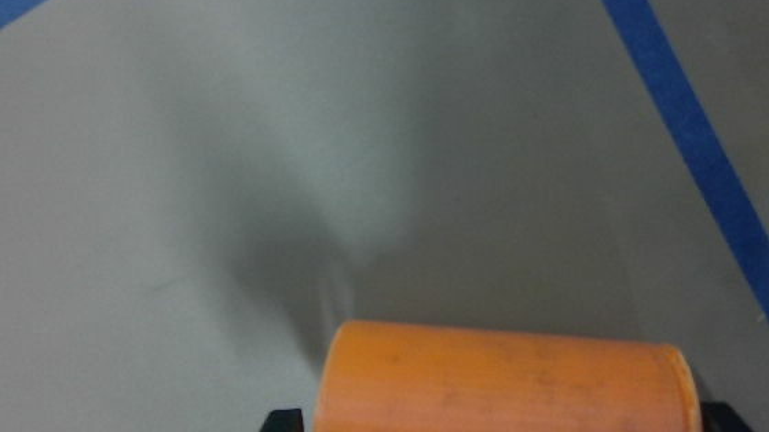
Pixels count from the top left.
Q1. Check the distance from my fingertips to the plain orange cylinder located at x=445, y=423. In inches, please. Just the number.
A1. 1.2

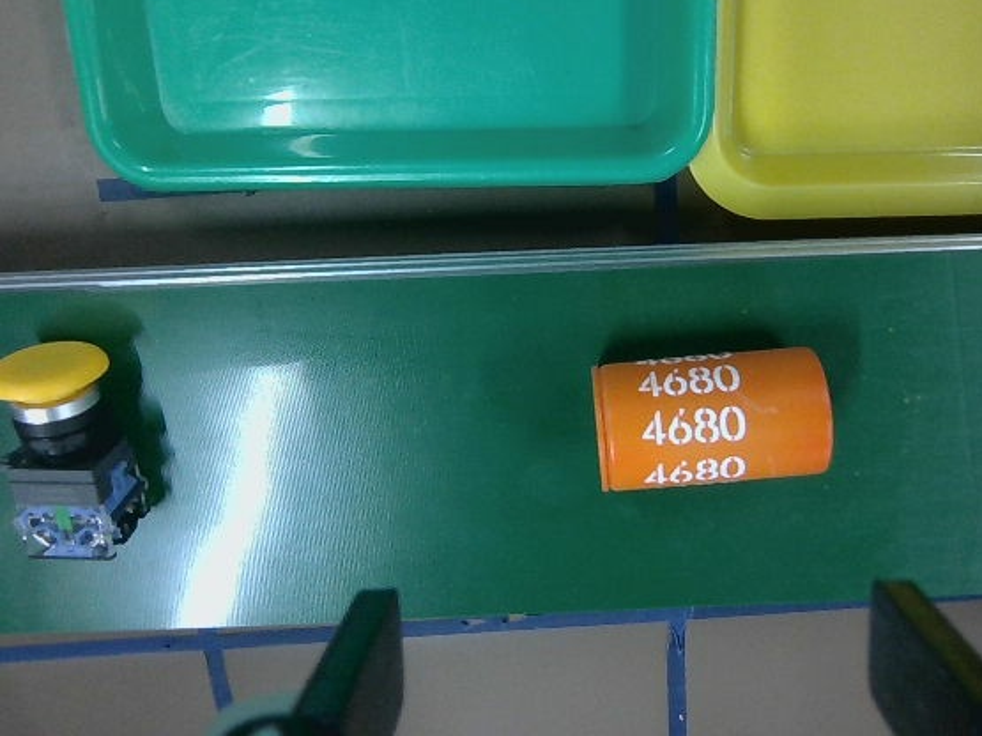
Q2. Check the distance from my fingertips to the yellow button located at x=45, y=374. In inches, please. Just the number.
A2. 9.2

